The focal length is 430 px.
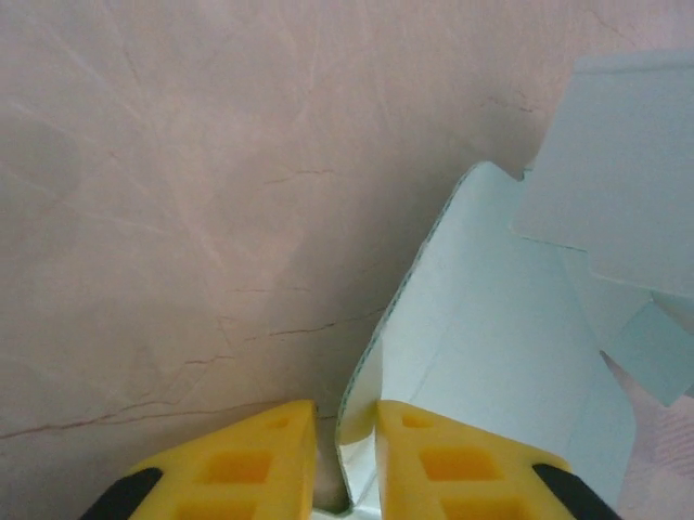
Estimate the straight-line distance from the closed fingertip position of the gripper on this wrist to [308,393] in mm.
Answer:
10

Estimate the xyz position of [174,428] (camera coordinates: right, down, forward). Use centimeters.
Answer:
(-3.0, 3.0, 7.7)

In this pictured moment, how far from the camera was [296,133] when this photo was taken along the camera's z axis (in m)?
0.086

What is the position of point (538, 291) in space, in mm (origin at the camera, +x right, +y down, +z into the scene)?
(71, 11, 153)

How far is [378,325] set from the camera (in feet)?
0.352

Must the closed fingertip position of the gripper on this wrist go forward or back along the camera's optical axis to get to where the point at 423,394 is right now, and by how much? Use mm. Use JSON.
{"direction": "forward", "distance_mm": 24}

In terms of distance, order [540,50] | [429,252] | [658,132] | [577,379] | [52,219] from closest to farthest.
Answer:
[52,219], [658,132], [429,252], [540,50], [577,379]

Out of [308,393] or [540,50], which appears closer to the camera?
[308,393]

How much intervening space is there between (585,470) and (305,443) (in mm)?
200

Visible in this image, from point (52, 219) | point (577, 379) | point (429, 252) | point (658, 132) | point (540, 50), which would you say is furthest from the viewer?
point (577, 379)

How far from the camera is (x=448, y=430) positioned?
0.243 feet

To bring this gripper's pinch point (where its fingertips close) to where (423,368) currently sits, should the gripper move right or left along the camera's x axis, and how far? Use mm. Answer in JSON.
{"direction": "right", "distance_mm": 22}

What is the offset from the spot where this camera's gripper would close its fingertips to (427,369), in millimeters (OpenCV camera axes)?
(23, -5, 24)

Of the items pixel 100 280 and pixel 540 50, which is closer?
pixel 100 280

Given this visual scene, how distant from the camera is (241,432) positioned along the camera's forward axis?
7.4cm

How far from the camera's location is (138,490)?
58mm

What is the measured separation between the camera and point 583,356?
0.192 m

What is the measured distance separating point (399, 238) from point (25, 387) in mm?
82

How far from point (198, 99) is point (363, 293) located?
2.19 inches

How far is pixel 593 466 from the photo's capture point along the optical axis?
0.717ft

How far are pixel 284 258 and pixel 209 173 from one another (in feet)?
0.074

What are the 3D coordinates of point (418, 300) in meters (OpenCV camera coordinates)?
(0.020, 0.010, 0.112)

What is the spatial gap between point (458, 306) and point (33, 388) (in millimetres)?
100

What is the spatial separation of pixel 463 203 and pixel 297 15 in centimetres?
6.5

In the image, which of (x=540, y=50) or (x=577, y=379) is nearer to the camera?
(x=540, y=50)

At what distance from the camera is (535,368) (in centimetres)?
16.1

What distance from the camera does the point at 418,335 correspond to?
11.3cm
